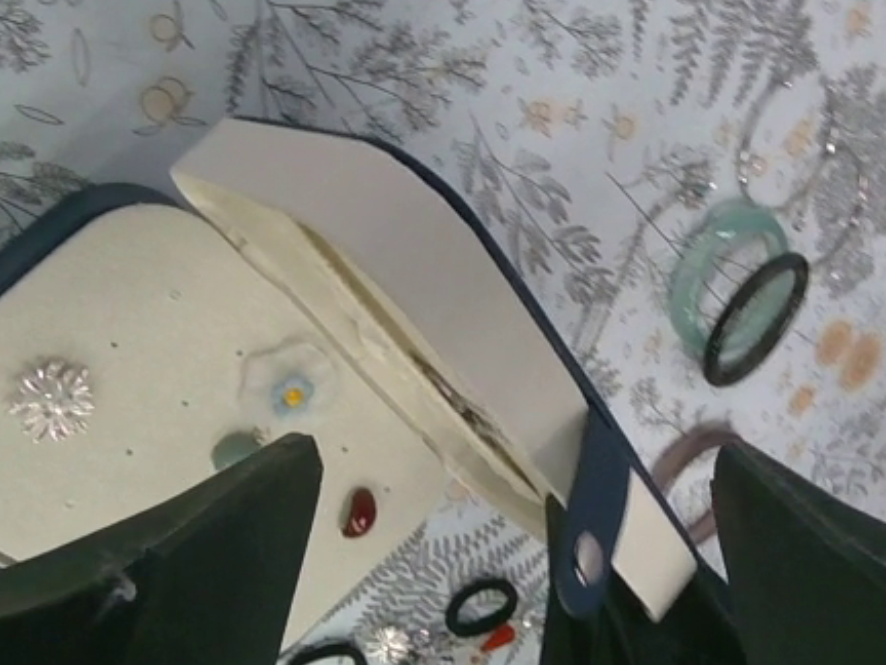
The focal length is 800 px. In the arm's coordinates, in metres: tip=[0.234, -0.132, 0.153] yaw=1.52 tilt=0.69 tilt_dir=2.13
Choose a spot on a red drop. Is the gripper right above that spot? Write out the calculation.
Red drop: pixel (359, 522)
Going straight down, the gripper lands at: (496, 448)
Offset right in the image ≈ 0.008 m (as if seen from straight overhead; perspective puts the point's pixel left of the landing spot)
Offset up in the image ≈ -0.094 m
Image right, in the arm's axes = (cos(yaw), sin(yaw)) = (cos(1.52), sin(1.52)) = (0.051, 0.999)
Image up, in the arm's axes = (-sin(yaw), cos(yaw)) = (-0.999, 0.051)
Move = offset right × image right + offset up × image up = 0.008 × (0.051, 0.999) + (-0.094) × (-0.999, 0.051) = (0.094, 0.003) m
Target = tip + move = (0.234, -0.132) + (0.094, 0.003) = (0.328, -0.129) m
Distance to move = √(0.094² + 0.003²) = 0.094 m
Lined up (within 0.02 m)? 0.094 ≥ 0.02, so no
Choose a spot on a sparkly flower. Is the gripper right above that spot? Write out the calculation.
Sparkly flower: pixel (54, 393)
Going straight down, the gripper lands at: (496, 448)
Offset right in the image ≈ -0.068 m
Offset up in the image ≈ -0.019 m (as if seen from straight overhead; perspective puts the point's pixel above the landing spot)
Image right, in the arm's axes = (cos(yaw), sin(yaw)) = (cos(1.52), sin(1.52)) = (0.051, 0.999)
Image up, in the arm's axes = (-sin(yaw), cos(yaw)) = (-0.999, 0.051)
Move = offset right × image right + offset up × image up = -0.068 × (0.051, 0.999) + (-0.019) × (-0.999, 0.051) = (0.016, -0.069) m
Target = tip + move = (0.234, -0.132) + (0.016, -0.069) = (0.250, -0.201) m
Distance to move = √(0.016² + (-0.069)²) = 0.071 m
Lined up (within 0.02 m)? 0.071 ≥ 0.02, so no
